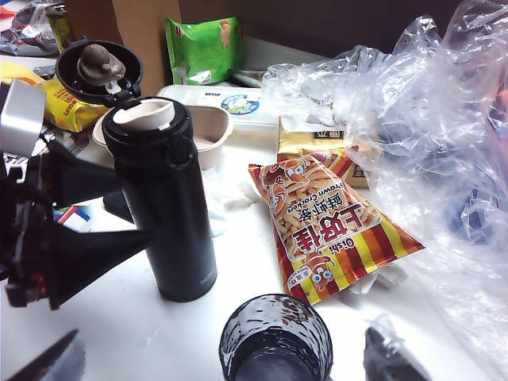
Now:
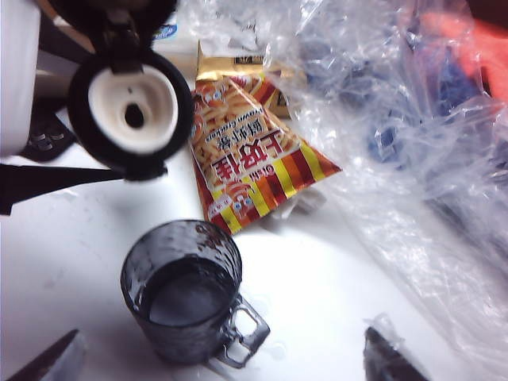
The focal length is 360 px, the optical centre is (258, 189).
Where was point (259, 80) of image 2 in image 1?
[338, 155]
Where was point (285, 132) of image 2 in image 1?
[365, 207]
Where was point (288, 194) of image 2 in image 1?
[368, 269]
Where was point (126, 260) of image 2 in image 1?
[223, 330]
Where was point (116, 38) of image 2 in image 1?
moved
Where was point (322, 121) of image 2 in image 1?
[404, 198]
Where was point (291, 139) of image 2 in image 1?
[371, 213]
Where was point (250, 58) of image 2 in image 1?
[327, 132]
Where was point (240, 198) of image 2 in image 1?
[319, 270]
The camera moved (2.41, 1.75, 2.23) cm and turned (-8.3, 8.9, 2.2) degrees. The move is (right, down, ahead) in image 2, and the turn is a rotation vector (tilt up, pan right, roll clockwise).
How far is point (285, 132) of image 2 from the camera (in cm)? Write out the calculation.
In image 1: (365, 207)
Lens distortion: small
Corrected for the turn = (365, 207) rotated by (8.3, -8.9, -2.2) degrees = (306, 152)
Disparity in x = 306 - 285 = 21 px
Pixels from centre = 306 - 258 = 48 px
Depth = (focal length * move right - pixels from centre * move ahead) / disparity = (360 * 2.41 - 48 * 2.23) / 21 = (867.6 - 107.04) / 21 = 760.56 / 21 = 36.2 cm
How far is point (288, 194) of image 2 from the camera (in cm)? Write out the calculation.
In image 1: (368, 269)
Lens distortion: small
Corrected for the turn = (368, 269) rotated by (8.3, -8.9, -2.2) degrees = (309, 211)
Disparity in x = 309 - 288 = 21 px
Pixels from centre = 309 - 258 = 51 px
Depth = (focal length * move right - pixels from centre * move ahead) / disparity = (360 * 2.41 - 51 * 2.23) / 21 = (867.6 - 113.73) / 21 = 753.87 / 21 = 35.9 cm
